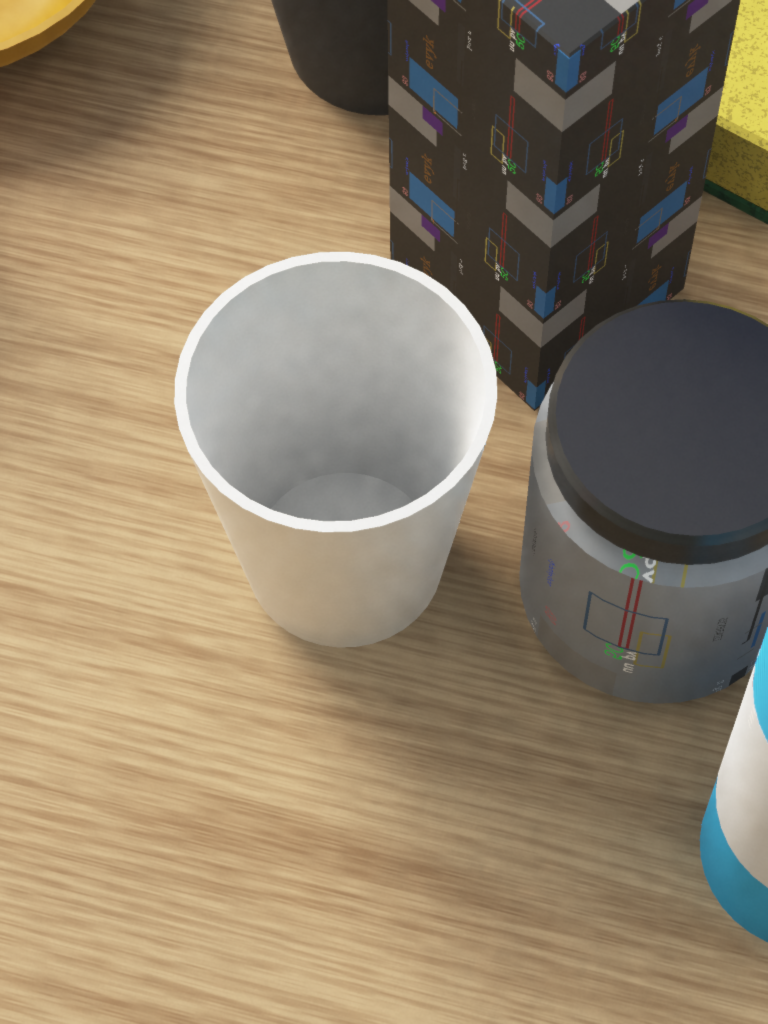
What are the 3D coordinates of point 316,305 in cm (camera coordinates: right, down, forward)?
(-1.9, -5.7, 65.1)

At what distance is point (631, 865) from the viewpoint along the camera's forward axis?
2.182 feet

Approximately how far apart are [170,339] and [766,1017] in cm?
27.9

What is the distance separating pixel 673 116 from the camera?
2.120 ft

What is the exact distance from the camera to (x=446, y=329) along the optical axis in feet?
2.092

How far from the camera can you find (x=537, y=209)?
0.640m

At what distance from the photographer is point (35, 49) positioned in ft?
2.511

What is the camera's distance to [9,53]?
0.756 m

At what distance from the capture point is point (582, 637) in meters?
0.659

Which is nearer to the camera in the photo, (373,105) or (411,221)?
(411,221)

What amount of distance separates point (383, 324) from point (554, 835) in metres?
0.154

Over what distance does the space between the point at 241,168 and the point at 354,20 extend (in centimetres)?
7.3

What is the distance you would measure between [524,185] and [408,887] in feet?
0.654

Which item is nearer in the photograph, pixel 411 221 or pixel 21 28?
pixel 411 221

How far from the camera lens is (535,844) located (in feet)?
2.192

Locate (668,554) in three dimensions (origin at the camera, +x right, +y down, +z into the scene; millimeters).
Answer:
(73, 11, 601)

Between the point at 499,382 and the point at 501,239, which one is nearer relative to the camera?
the point at 501,239
